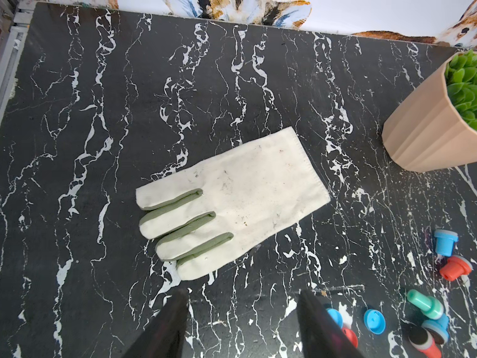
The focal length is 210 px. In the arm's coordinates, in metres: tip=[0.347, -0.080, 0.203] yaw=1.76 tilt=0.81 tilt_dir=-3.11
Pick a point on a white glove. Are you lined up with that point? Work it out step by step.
White glove: pixel (246, 193)
Spot straight below the gripper: (221, 274)
Offset right in the image ≈ 0.032 m
Offset up in the image ≈ 0.101 m
Image right, in the arm's axes = (cos(yaw), sin(yaw)) = (cos(1.76), sin(1.76)) = (-0.188, 0.982)
Image up, in the arm's axes = (-sin(yaw), cos(yaw)) = (-0.982, -0.188)
Move = offset right × image right + offset up × image up = 0.032 × (-0.188, 0.982) + 0.101 × (-0.982, -0.188) = (-0.105, 0.012) m
New position = tip + move = (0.347, -0.080) + (-0.105, 0.012) = (0.242, -0.068) m
Length of the move = √((-0.105)² + 0.012²) = 0.106 m
Lined up (within 0.02 m)? 0.106 ≥ 0.02, so no
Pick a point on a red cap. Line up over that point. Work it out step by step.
Red cap: pixel (458, 267)
Spot straight below the gripper: (221, 274)
Offset right in the image ≈ 0.342 m
Offset up in the image ≈ 0.004 m
Image right, in the arm's axes = (cos(yaw), sin(yaw)) = (cos(1.76), sin(1.76)) = (-0.188, 0.982)
Image up, in the arm's axes = (-sin(yaw), cos(yaw)) = (-0.982, -0.188)
Move = offset right × image right + offset up × image up = 0.342 × (-0.188, 0.982) + 0.004 × (-0.982, -0.188) = (-0.068, 0.335) m
New position = tip + move = (0.347, -0.080) + (-0.068, 0.335) = (0.279, 0.255) m
Length of the move = √((-0.068)² + 0.335²) = 0.342 m
Lined up already (within 0.02 m)? 0.342 ≥ 0.02, so no
